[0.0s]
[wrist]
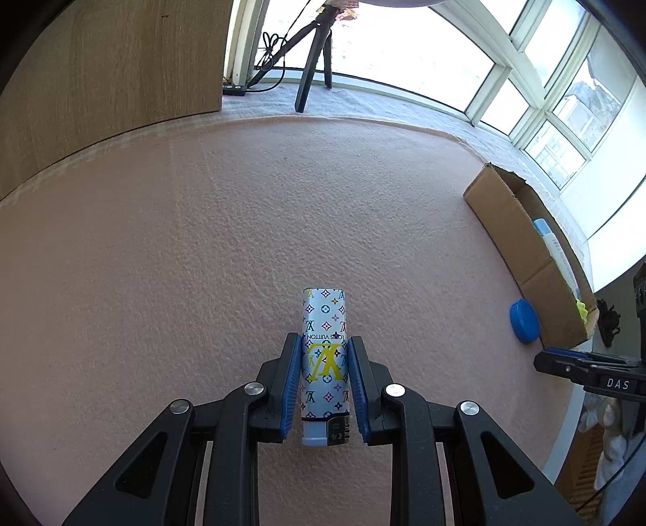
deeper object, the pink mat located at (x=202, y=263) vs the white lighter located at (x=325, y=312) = pink mat
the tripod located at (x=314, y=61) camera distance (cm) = 26.6
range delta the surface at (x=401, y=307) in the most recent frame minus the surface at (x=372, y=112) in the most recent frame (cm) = -22.1
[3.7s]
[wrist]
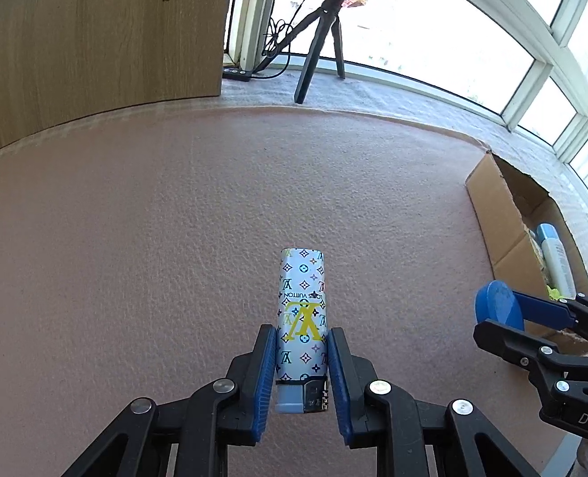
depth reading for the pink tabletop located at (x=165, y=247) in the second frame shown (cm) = 19.0
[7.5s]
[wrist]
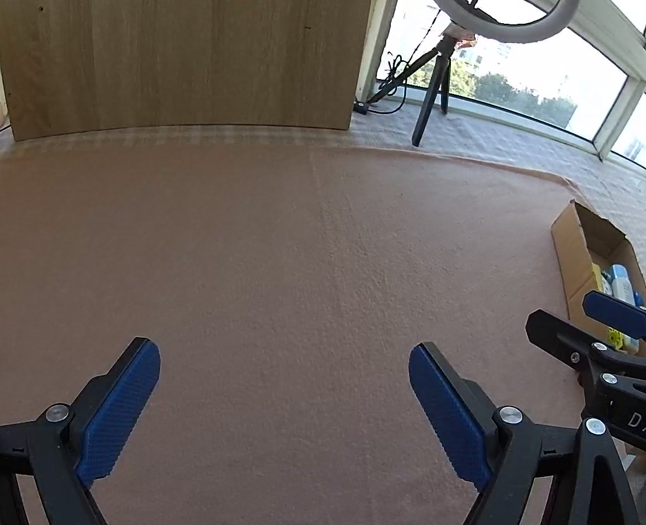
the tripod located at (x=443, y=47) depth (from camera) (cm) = 45.3
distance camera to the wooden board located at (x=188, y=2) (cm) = 31.2
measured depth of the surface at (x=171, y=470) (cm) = 19.6
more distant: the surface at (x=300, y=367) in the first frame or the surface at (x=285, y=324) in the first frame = surface at (x=285, y=324) in the first frame
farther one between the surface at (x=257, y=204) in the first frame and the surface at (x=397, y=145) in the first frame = surface at (x=397, y=145) in the first frame
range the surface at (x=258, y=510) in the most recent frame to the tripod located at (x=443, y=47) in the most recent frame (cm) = 63.5
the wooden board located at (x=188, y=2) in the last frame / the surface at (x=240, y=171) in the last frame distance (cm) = 24.2
